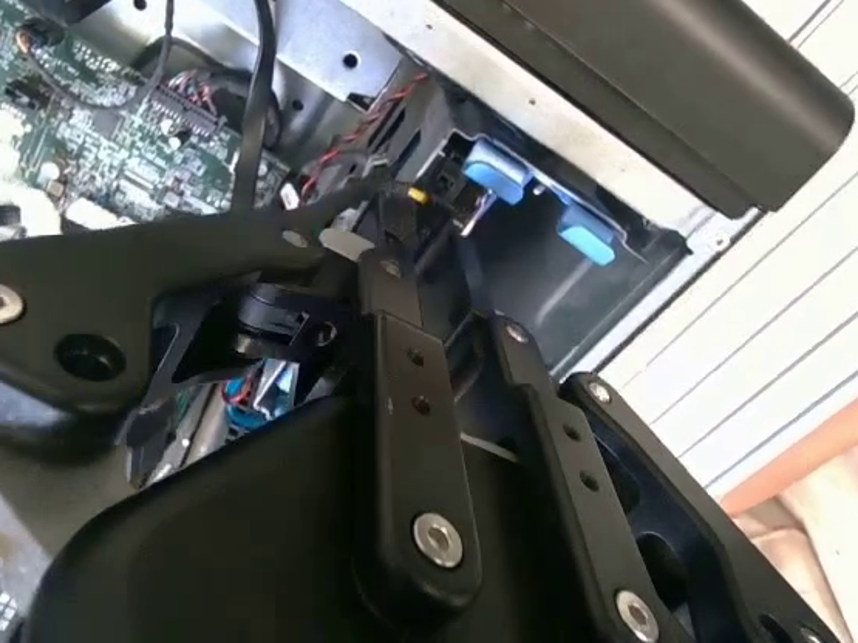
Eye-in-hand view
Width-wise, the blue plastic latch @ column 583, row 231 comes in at 0.4 inches.
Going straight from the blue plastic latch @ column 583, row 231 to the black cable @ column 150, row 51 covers 8.8 inches.
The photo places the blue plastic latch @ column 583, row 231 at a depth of 6.3 inches.
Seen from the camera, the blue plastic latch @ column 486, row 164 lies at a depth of 6.0 inches.
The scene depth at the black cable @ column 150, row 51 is 11.1 inches.
